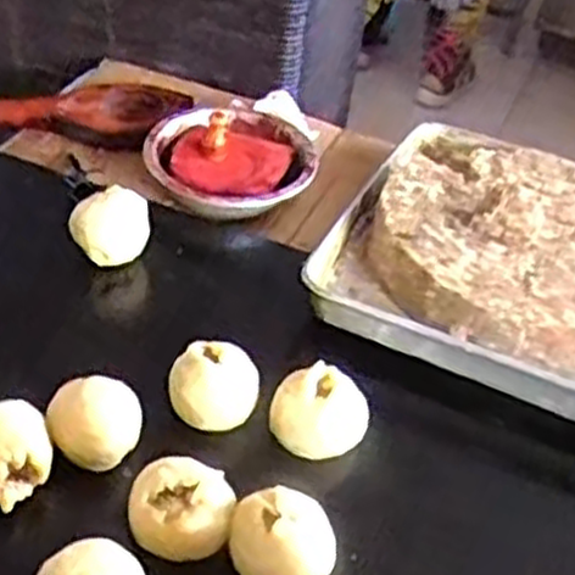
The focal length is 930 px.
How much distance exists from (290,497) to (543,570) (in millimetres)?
227

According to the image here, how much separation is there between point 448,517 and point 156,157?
0.500 metres

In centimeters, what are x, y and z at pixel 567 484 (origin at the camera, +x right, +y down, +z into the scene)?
(25.1, 17.9, 86.3)

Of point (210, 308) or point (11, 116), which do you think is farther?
point (11, 116)

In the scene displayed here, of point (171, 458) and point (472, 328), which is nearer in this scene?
point (171, 458)

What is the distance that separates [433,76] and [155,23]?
5.228 feet

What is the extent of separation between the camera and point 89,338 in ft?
3.103

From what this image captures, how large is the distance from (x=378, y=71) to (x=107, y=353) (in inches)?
73.65

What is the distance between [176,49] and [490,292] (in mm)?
607

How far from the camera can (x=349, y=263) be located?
98.0 cm

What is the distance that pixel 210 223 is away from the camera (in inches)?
40.03

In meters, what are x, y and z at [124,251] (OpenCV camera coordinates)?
(-0.164, -0.036, 0.939)

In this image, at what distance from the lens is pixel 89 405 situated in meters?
0.739

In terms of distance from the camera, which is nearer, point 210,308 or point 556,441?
point 556,441

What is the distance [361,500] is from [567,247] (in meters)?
0.386

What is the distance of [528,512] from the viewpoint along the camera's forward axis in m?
0.818

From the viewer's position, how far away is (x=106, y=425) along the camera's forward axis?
0.740 metres

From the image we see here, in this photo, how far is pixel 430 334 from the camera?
85.2cm

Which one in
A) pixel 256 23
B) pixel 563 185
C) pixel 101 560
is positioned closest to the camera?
pixel 101 560

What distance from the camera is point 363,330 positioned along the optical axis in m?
0.887

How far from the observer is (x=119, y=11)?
50.42 inches

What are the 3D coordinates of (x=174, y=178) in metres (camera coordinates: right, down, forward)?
(-0.122, -0.116, 1.016)

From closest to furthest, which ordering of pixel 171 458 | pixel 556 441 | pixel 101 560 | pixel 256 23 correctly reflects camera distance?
1. pixel 101 560
2. pixel 171 458
3. pixel 556 441
4. pixel 256 23
